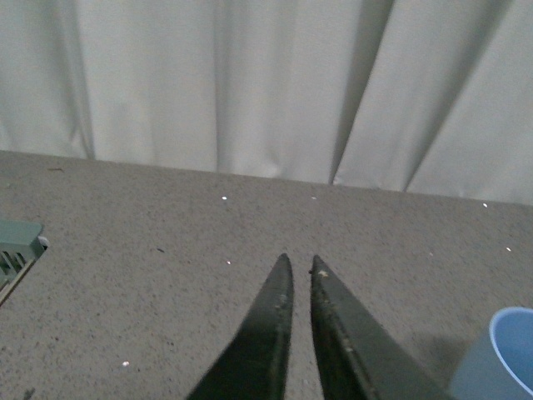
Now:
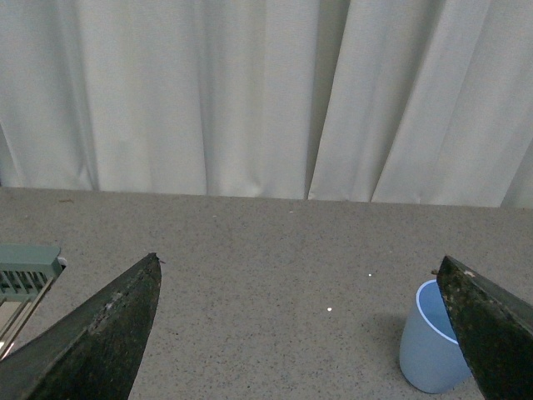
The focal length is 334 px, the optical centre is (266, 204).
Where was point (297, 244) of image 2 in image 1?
[320, 238]
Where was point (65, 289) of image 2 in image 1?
[42, 277]
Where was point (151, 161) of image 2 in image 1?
[155, 129]
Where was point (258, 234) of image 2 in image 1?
[275, 223]
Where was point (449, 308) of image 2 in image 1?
on the gripper
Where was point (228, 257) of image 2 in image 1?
[239, 249]
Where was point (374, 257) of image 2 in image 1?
[411, 259]
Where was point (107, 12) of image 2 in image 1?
out of view
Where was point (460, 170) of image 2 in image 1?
[517, 161]
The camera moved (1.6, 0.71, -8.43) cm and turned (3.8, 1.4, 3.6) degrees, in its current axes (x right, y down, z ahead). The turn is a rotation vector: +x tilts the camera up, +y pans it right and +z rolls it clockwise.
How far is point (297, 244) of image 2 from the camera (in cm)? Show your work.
Match in image 1: (320, 238)
Lens distortion: small
Corrected for the turn = (320, 238) rotated by (-3.8, -1.4, -3.6) degrees = (315, 257)
Parallax in x = 315 − 297 = 18 px
Pixels from centre = 315 − 266 = 49 px
Depth = (focal length × move right − pixels from centre × move ahead) / parallax = (334 × 1.6 − 49 × (-8.43)) / 18 = (534.4 − (-413.07)) / 18 = 947.47 / 18 = 52.6 cm
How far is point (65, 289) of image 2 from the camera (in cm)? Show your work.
Match in image 1: (42, 277)
Lens distortion: small
Corrected for the turn = (42, 277) rotated by (-3.8, -1.4, -3.6) degrees = (32, 317)
Parallax in x = 32 − 65 = -33 px
Pixels from centre = 32 − 266 = -234 px
Depth = (focal length × move right − pixels from centre × move ahead) / parallax = (334 × 1.6 − (-234) × (-8.43)) / (-33) = (534.4 − 1972.62) / (-33) = -1438.22 / (-33) = 43.6 cm
